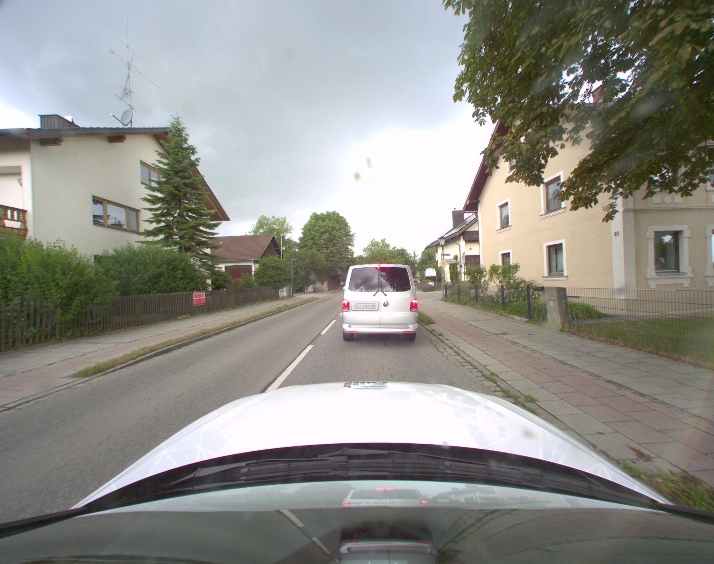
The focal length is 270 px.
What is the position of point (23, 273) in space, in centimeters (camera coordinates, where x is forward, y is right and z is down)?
(676, -855, -16)

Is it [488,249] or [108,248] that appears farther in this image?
[488,249]

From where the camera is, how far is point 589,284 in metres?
9.96

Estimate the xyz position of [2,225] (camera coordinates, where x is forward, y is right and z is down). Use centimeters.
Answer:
(922, -1240, -188)

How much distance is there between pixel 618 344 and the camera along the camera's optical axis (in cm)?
528

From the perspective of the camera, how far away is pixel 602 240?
9416mm

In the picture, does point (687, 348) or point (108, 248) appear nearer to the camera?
point (687, 348)

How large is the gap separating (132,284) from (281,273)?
11.8m

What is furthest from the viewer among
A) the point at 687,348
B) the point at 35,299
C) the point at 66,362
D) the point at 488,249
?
the point at 488,249

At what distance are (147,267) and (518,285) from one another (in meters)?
15.2

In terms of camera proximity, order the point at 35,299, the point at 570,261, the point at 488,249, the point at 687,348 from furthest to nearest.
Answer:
the point at 488,249 > the point at 570,261 > the point at 35,299 > the point at 687,348

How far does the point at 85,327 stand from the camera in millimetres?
7298

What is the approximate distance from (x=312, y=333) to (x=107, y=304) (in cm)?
605

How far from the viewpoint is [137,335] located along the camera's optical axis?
764 cm

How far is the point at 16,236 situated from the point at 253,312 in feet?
26.3

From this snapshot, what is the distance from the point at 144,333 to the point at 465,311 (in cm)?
1148

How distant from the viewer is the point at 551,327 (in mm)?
7275

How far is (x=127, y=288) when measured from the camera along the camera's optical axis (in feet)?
35.2

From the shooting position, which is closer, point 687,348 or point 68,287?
point 687,348

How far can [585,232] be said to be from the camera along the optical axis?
10.1 meters

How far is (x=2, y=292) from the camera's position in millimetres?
6587

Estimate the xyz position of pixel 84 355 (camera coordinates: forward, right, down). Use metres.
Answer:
(5.65, -5.86, 1.56)

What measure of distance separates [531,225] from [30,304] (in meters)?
17.9
